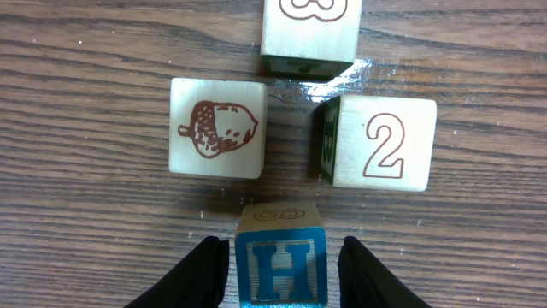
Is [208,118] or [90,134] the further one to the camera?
[90,134]

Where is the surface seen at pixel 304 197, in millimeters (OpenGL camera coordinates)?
(13, -18, -119)

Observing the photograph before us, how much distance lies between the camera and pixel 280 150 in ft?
0.384

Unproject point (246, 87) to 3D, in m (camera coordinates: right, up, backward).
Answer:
(-0.008, 0.020, -0.085)

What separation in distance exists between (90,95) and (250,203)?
81 millimetres

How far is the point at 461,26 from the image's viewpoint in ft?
0.360

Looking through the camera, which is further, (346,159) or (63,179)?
(63,179)

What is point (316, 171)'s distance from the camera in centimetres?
11.8

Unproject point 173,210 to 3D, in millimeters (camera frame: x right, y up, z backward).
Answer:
(-44, -24, -121)

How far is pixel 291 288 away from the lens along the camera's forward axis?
8.6 centimetres

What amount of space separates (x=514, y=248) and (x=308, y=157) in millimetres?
99

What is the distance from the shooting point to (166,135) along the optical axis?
11.7cm

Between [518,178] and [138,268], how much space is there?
17.1cm

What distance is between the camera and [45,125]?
11.7 cm

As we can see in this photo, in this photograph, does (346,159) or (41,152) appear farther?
(41,152)

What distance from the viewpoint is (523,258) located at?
12.1 cm

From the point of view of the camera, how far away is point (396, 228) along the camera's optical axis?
120 mm

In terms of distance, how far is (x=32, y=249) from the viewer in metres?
0.124

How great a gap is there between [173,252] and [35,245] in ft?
0.207

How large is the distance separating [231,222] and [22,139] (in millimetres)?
97

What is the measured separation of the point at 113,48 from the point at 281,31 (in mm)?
75
